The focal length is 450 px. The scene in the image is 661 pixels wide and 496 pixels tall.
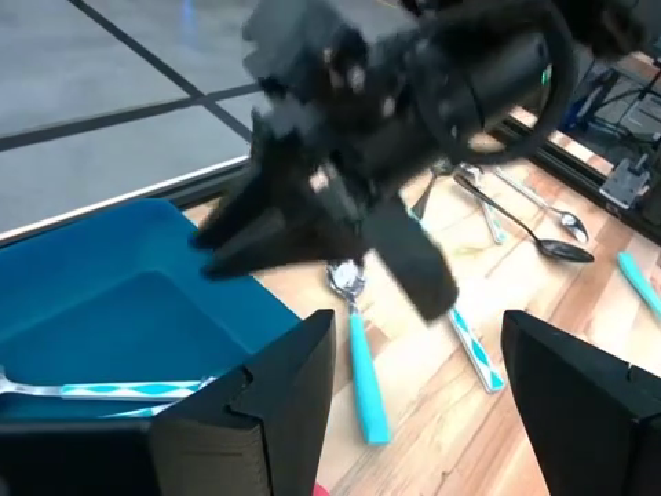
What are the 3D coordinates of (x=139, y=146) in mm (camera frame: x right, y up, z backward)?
(-740, 396, -1836)

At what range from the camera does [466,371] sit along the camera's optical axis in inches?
14.98

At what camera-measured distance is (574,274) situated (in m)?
0.514

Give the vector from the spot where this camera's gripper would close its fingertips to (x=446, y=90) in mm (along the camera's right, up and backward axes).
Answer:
(28, 88, -80)

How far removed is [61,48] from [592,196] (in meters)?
2.404

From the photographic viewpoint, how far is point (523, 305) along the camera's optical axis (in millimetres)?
456

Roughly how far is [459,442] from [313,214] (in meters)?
0.235

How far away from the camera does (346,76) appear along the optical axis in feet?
0.547

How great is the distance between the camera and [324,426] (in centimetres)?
9.2

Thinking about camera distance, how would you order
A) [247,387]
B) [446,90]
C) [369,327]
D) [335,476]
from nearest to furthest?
1. [247,387]
2. [446,90]
3. [335,476]
4. [369,327]

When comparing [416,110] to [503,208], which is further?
[503,208]

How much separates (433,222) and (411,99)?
1.148 ft

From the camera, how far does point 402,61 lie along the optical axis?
174mm

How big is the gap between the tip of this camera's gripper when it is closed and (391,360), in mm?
277

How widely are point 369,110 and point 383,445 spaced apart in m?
0.242

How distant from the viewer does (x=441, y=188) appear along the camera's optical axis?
0.577m

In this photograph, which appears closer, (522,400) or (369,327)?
(522,400)

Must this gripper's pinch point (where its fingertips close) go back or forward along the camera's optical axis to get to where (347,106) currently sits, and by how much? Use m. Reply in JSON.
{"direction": "forward", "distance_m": 0.073}

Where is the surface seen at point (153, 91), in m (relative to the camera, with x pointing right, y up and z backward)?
(-0.801, 0.715, -2.137)

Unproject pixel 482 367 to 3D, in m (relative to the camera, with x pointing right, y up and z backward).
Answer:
(0.134, -0.105, -0.378)

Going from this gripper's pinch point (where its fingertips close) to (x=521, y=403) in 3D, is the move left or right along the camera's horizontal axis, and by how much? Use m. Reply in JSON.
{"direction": "right", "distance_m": 0.018}

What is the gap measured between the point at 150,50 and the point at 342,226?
2596mm

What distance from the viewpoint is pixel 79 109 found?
1.911 m

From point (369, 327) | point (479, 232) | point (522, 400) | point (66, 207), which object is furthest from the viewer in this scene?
point (66, 207)

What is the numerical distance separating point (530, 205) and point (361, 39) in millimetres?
516

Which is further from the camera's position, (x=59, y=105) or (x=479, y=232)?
(x=59, y=105)

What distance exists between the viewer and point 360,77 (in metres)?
0.169
